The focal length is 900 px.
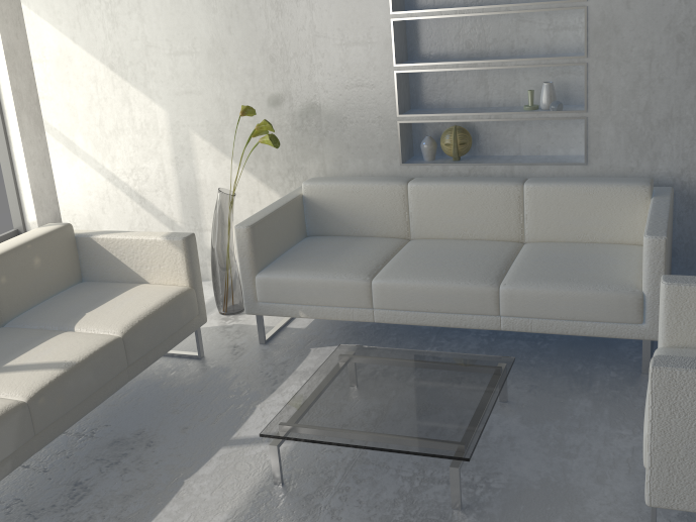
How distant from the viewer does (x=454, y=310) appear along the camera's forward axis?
151 inches

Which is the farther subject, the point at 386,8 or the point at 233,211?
the point at 233,211

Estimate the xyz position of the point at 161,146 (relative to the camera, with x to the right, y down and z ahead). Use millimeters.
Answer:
(-1063, -649, 5092)

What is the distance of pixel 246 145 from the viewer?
489 cm

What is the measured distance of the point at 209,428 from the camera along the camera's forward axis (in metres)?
3.52

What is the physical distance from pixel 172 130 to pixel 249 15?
815mm

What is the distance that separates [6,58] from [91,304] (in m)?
3.09

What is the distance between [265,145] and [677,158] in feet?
6.90

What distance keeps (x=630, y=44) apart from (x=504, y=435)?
6.30 ft

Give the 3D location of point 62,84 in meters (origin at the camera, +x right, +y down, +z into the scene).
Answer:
(-1.66, -1.03, 5.19)

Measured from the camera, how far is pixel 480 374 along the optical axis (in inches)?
132

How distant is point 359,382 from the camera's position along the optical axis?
337 centimetres

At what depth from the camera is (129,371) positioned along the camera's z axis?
3621mm

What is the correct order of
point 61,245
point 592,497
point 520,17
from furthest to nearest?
1. point 520,17
2. point 61,245
3. point 592,497

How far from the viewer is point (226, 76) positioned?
4.80 metres

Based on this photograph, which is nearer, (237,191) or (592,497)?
(592,497)

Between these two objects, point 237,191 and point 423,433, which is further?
point 237,191

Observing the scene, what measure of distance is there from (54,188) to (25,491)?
12.9 feet

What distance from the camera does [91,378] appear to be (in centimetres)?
336

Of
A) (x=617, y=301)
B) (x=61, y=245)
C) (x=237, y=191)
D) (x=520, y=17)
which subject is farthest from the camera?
(x=237, y=191)

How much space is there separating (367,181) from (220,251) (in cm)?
83

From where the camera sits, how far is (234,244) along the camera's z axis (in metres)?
4.63

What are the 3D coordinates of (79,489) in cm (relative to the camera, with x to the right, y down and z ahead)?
(-95, 81, 317)
